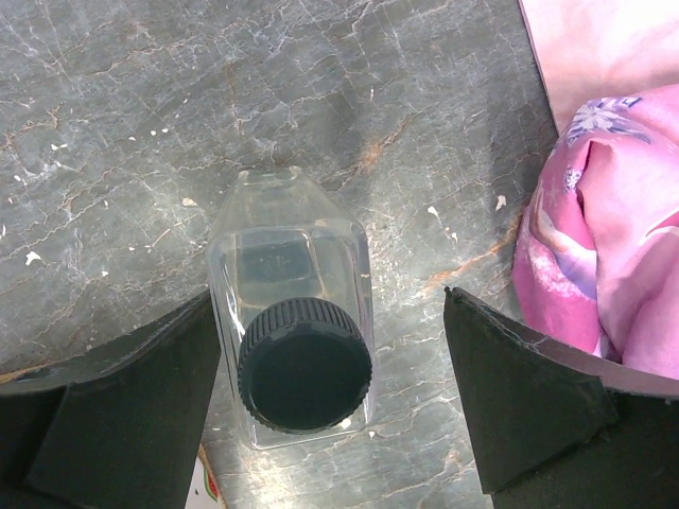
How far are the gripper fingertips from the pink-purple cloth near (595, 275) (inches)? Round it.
Approximately 7 inches.
